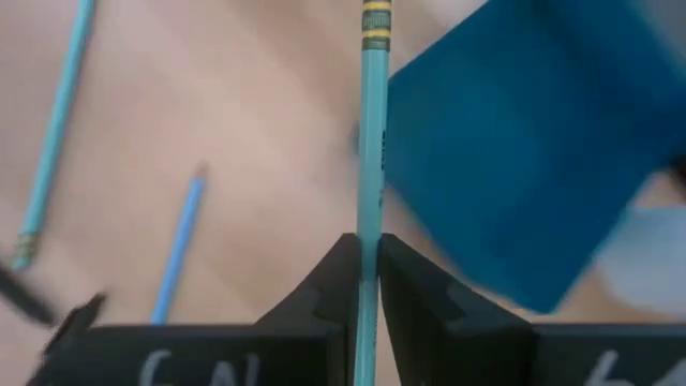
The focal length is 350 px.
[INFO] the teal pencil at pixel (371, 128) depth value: 9.9cm
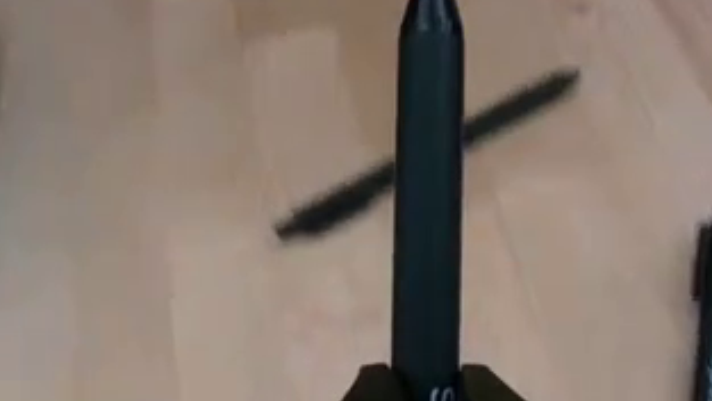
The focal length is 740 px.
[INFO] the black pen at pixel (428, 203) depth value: 10.2cm
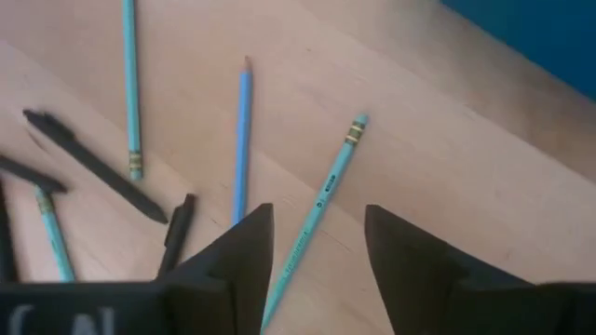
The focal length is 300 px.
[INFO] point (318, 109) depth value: 19.3cm
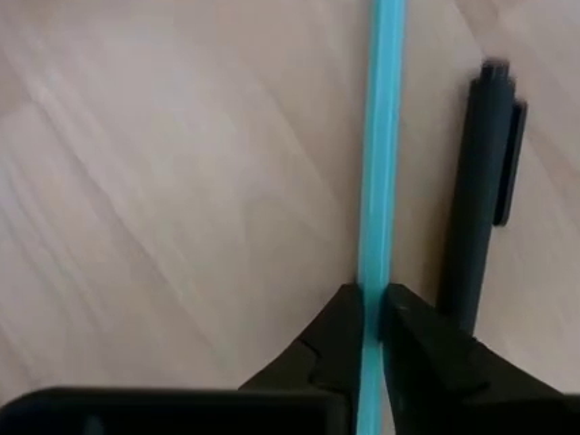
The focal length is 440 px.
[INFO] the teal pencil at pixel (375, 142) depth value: 9.9cm
